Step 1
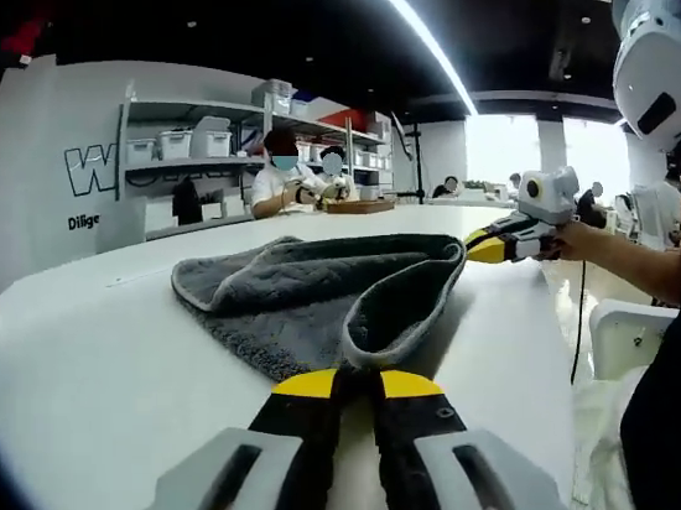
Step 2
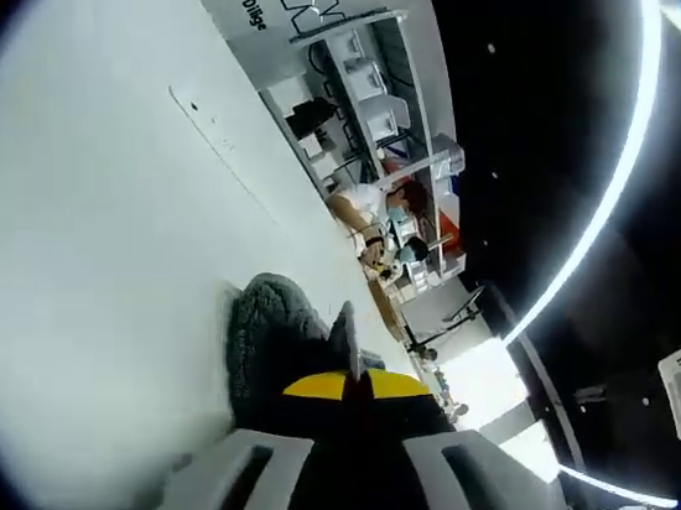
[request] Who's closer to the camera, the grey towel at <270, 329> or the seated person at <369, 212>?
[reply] The grey towel
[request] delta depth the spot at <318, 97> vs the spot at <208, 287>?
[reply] Approximately 2.391m
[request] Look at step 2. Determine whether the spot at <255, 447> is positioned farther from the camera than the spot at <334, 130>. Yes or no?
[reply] No
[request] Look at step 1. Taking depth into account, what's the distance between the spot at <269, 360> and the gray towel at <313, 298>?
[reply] Approximately 0.096m
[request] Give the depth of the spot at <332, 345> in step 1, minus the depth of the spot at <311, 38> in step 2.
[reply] -1.282m
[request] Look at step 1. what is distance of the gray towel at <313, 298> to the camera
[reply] Approximately 0.248m
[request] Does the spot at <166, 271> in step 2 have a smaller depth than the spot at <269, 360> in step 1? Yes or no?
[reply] Yes
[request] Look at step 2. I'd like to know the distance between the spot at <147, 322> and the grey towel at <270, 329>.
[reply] Approximately 0.064m
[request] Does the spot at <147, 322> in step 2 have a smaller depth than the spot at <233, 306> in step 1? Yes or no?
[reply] Yes
